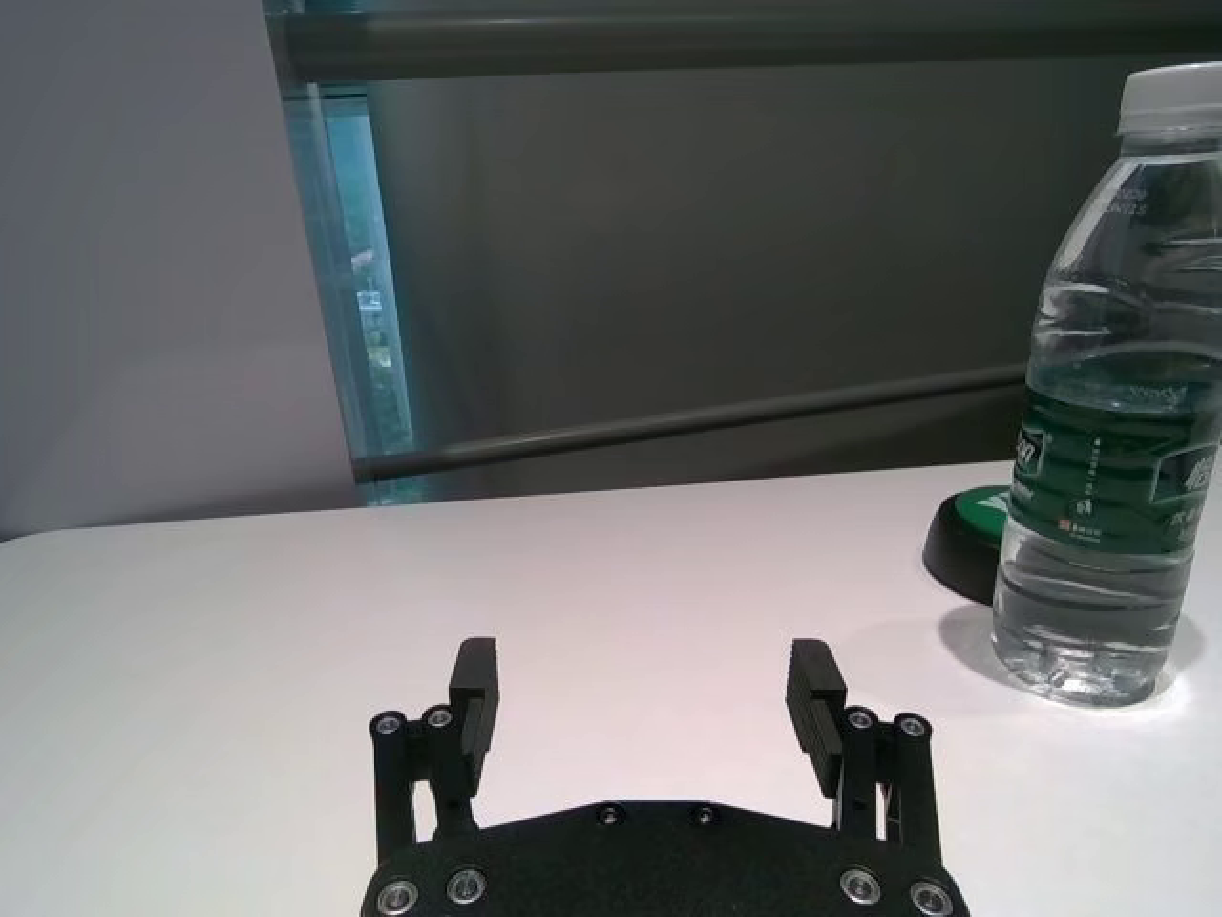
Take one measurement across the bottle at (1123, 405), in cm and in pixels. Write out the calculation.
Real span ≈ 22.2 cm
Edges: (1081, 701), (1172, 67)
Apparent span = √((1172 − 1081)² + (701 − 67)²) = 640 px
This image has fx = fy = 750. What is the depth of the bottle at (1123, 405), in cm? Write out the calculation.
Depth = focal length × real span / apparent span = 750 × 22.2 / 640 = 26.0 cm
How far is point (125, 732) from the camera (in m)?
0.308
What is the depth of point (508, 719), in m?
0.303
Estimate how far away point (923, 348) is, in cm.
100.3
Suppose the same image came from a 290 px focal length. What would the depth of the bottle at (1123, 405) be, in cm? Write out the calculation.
Depth = focal length × real span / apparent span = 290 × 22.2 / 640 = 10.1 cm
